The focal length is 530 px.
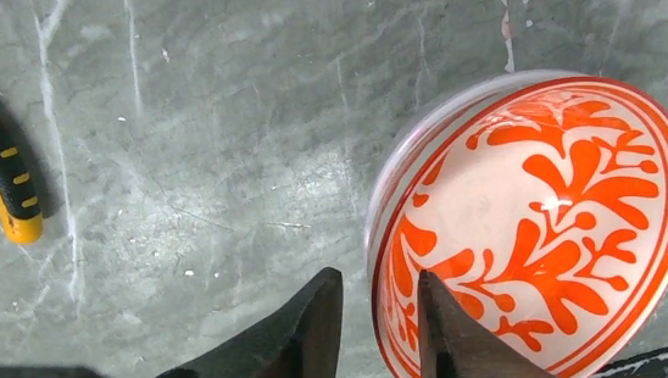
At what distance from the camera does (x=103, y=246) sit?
225mm

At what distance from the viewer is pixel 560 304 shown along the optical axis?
19.0cm

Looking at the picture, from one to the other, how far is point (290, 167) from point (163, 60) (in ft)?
0.195

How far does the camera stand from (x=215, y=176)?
0.216m

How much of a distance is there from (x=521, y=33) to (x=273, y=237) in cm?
12.9

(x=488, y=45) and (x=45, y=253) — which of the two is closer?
(x=488, y=45)

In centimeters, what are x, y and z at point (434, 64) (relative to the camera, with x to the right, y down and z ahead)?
(3.9, -4.8, 20.2)

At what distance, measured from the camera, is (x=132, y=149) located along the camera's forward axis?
210 mm

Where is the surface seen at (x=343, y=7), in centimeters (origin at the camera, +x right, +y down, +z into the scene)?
(0.4, -6.5, 19.4)

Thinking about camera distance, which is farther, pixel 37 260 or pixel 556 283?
pixel 37 260

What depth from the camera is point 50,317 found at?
0.236 m

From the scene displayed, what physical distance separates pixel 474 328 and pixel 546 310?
0.367 ft

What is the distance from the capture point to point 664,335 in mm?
259

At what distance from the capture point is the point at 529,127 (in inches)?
6.81

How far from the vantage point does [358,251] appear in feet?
0.758

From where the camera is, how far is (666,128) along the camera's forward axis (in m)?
0.150

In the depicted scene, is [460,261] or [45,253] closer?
[460,261]

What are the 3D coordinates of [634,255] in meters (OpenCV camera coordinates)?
(0.108, 0.024, 0.176)

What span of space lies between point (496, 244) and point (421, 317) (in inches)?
3.82

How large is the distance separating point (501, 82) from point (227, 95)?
0.336ft

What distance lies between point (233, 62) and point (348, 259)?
93 mm
